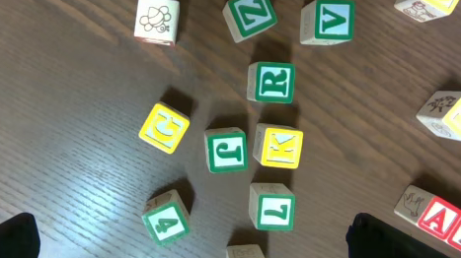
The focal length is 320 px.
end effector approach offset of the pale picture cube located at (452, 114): 15.6 cm
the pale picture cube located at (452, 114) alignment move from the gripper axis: right by 20.7 cm, down by 3.4 cm
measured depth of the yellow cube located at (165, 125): 24.6 cm
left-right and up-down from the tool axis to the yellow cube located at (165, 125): left by 1.9 cm, down by 4.0 cm
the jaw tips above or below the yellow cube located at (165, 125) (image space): below
